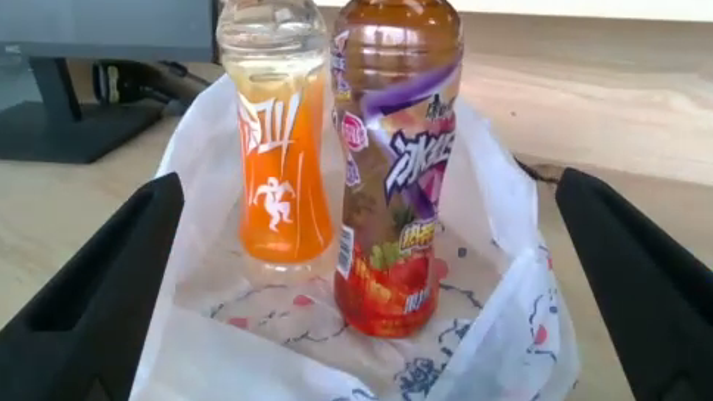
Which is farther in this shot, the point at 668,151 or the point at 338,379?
the point at 668,151

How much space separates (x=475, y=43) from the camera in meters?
0.520

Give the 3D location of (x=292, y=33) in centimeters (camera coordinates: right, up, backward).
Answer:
(-3.7, 9.5, -27.2)

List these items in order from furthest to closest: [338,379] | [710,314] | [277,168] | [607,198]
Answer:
1. [277,168]
2. [338,379]
3. [607,198]
4. [710,314]

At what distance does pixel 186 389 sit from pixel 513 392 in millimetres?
167

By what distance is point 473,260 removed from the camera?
0.347 meters

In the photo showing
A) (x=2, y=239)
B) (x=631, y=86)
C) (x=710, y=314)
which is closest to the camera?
(x=710, y=314)

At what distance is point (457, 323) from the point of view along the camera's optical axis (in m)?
0.302

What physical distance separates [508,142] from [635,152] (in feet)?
0.412

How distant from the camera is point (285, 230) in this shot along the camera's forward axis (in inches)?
12.83

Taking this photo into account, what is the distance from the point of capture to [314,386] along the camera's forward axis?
256mm

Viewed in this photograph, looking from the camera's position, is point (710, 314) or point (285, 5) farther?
point (285, 5)

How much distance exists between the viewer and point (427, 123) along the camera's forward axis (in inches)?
8.98

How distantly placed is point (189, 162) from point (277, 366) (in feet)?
0.502

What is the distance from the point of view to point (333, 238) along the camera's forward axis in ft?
1.221

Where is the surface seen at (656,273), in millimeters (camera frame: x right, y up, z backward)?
(55, -13, -89)

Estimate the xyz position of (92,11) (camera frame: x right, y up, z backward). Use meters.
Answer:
(-0.298, 0.213, -0.528)

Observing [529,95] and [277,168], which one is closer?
[277,168]

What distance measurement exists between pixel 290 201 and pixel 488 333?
14.6 cm

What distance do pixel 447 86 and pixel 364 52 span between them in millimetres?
41

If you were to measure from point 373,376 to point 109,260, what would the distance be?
0.206 metres

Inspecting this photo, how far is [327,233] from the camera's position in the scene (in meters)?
0.350

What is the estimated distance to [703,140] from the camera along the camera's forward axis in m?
0.471
